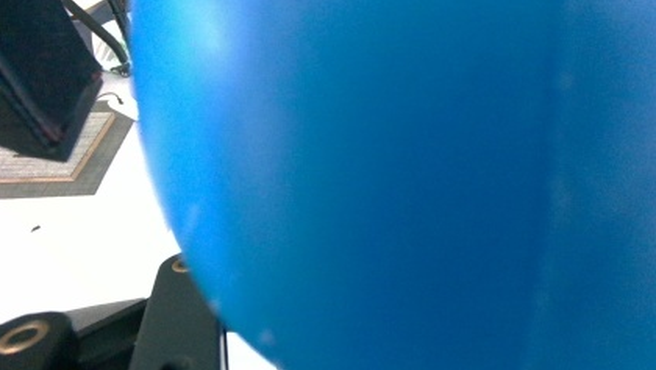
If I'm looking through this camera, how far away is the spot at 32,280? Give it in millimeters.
~905 mm

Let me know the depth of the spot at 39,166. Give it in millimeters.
~1214 mm

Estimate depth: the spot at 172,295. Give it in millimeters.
~80 mm

